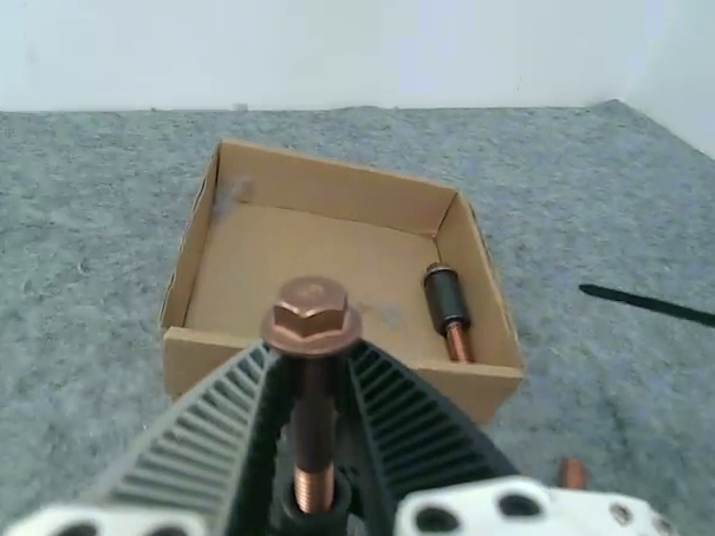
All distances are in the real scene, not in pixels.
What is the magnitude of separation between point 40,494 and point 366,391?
14.1 centimetres

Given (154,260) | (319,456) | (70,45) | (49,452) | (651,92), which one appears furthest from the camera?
(651,92)

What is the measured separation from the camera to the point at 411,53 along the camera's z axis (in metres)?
0.491

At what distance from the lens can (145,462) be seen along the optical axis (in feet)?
0.277

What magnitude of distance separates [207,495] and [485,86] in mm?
551

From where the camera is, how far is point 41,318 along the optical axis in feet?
0.726

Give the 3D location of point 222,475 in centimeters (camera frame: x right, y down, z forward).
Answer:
(-2.0, 3.1, 8.1)

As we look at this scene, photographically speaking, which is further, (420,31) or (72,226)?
(420,31)

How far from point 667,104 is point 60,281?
0.674 metres

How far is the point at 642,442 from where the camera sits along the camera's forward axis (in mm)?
231

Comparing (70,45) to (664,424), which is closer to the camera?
(664,424)

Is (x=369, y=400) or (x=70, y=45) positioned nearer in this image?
(x=369, y=400)

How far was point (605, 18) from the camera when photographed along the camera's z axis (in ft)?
1.853

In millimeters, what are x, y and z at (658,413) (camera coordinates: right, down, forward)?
(137, 66, 243)

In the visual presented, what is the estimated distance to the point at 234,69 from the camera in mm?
427

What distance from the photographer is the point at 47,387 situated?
0.201m

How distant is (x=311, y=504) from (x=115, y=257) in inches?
6.58

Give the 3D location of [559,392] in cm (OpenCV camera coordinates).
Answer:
(9.1, 5.6, 24.1)

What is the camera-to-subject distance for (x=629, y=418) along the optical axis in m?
0.239

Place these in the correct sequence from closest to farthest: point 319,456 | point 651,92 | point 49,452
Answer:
1. point 319,456
2. point 49,452
3. point 651,92

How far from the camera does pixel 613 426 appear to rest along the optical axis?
23.4cm

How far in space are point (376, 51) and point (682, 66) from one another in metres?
0.386

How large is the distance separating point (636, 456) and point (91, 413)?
0.219 m
